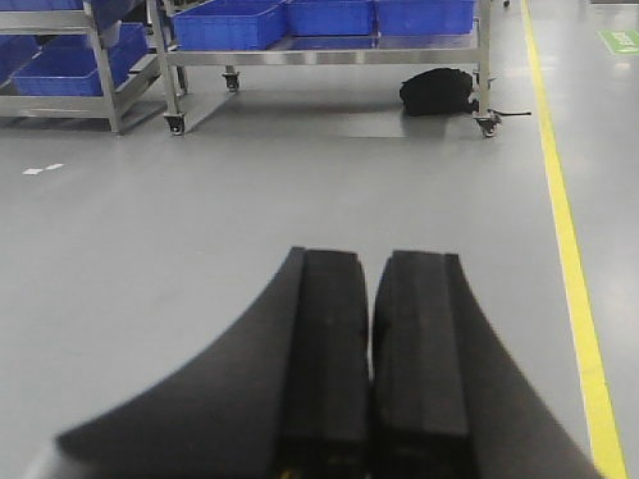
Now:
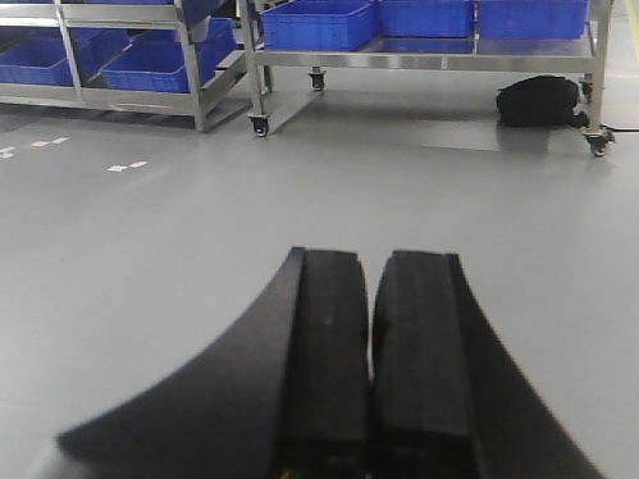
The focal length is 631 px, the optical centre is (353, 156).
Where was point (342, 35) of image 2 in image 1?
[252, 35]
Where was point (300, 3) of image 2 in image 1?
[210, 5]
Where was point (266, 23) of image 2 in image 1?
[177, 26]
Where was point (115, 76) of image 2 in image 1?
[26, 82]
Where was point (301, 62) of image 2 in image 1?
[213, 62]
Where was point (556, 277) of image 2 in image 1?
[448, 240]
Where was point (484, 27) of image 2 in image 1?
[385, 25]
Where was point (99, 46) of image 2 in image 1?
[8, 54]
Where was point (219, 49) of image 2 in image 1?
[131, 53]
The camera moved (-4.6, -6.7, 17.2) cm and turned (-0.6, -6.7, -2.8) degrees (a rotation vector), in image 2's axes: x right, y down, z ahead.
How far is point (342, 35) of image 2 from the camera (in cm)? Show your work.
In image 1: (252, 35)
Lens distortion: small
Without the rotation = (252, 35) rotated by (0.6, 6.7, 2.8) degrees = (333, 27)
Disparity in x = 333 - 342 = -9 px, too small to triangulate
Depth ≈ 257.0 cm
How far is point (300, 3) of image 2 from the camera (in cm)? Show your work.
In image 1: (210, 5)
Lens distortion: small
Without the rotation = (210, 5) rotated by (0.6, 6.7, 2.8) degrees = (293, -4)
Disparity in x = 293 - 300 = -7 px, too small to triangulate
Depth ≈ 293.3 cm
